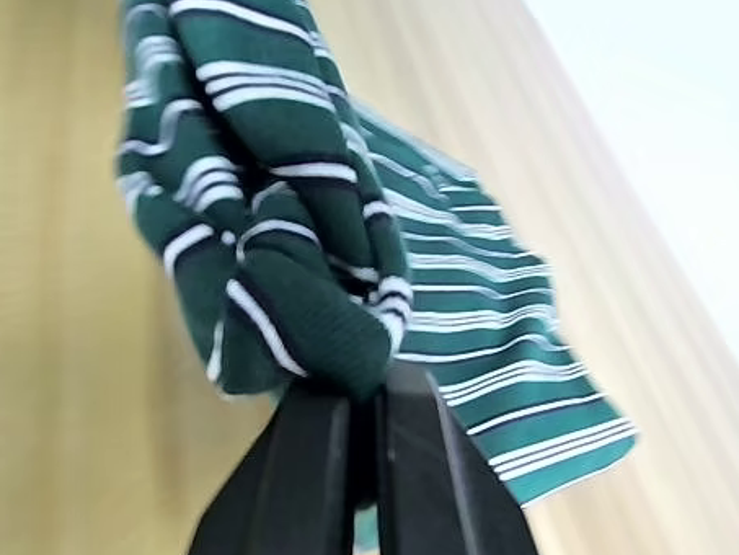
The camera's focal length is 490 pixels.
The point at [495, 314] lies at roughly 30 cm from the camera.
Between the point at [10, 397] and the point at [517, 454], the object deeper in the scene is the point at [517, 454].
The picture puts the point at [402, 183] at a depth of 33 cm.
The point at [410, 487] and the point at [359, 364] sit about 2 cm from each other.
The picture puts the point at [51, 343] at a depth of 19 cm.
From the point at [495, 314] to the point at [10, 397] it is 25 cm.
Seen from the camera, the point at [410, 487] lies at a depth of 6 cm.
